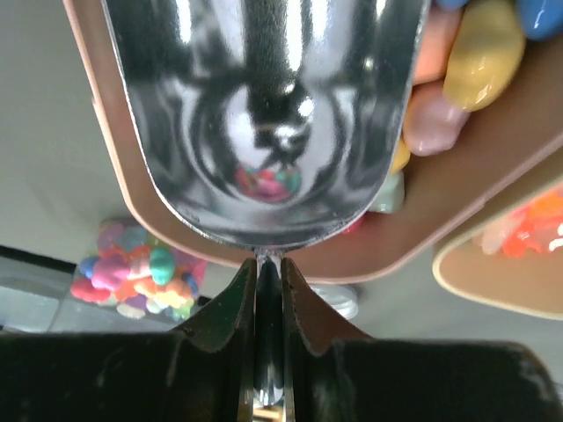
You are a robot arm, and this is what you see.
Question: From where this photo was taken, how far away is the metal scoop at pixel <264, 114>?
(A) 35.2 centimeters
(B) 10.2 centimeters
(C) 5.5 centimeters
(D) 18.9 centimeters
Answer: (B)

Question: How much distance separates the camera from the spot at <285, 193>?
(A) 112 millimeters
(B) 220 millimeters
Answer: (A)

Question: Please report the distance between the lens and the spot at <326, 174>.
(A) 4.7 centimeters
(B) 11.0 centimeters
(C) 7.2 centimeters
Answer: (B)

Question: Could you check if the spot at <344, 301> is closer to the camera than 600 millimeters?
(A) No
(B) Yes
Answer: (B)

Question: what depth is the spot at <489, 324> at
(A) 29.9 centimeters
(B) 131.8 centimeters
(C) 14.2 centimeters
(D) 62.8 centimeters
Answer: (A)

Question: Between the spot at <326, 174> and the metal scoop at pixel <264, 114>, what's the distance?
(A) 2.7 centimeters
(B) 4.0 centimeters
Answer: (A)

